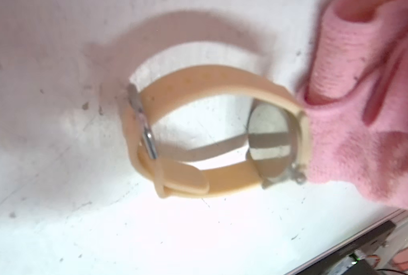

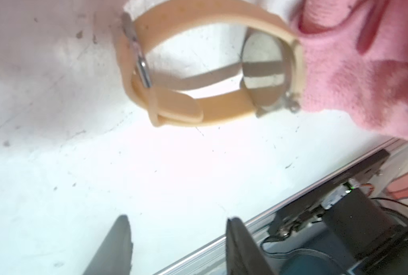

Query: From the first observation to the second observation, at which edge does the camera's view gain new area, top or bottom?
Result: bottom
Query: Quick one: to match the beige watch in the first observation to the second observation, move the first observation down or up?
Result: up
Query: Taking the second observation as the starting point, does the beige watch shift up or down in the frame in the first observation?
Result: down
